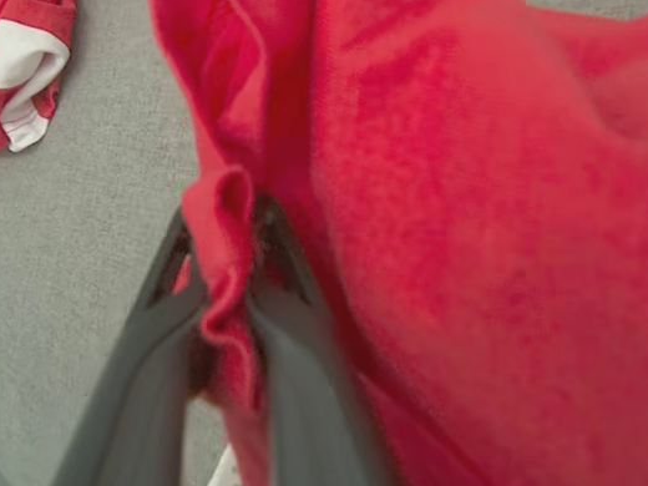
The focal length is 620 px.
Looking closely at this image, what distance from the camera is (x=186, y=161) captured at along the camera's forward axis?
230 mm

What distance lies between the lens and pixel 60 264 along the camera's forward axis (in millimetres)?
275

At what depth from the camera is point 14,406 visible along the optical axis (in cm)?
29.2

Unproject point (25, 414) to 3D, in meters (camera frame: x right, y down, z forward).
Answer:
(-0.141, 0.083, 0.284)

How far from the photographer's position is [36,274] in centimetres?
28.7

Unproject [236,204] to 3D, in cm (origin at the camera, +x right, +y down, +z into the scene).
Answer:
(-1.3, -0.6, 9.4)

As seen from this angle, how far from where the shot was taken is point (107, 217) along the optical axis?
10.15 inches

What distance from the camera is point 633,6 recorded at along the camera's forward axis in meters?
0.149

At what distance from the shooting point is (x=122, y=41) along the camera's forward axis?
27.8 cm

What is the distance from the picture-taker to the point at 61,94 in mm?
306

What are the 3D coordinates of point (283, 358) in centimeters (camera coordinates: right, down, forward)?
(-0.5, 1.3, 7.3)

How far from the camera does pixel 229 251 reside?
8.5cm
